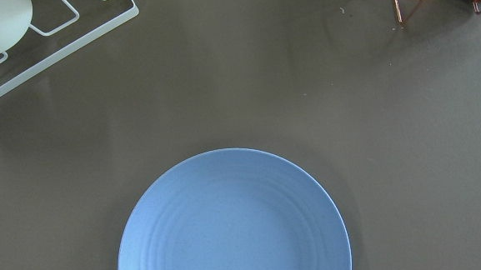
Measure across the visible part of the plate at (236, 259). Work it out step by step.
Real span ~ 22.5 cm
Edges: (119, 253), (350, 253)
Span in pixels = 350 - 119 = 231 px
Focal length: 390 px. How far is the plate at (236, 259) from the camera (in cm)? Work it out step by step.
Distance from the camera = focal length * real span / span in pixels = 390 * 22.5 / 231 = 38.0 cm
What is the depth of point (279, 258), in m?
0.40
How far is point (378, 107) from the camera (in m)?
0.42
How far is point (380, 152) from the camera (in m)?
0.41
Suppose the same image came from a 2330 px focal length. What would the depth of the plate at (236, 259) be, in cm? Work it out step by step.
Distance from the camera = focal length * real span / span in pixels = 2330 * 22.5 / 231 = 226.9 cm
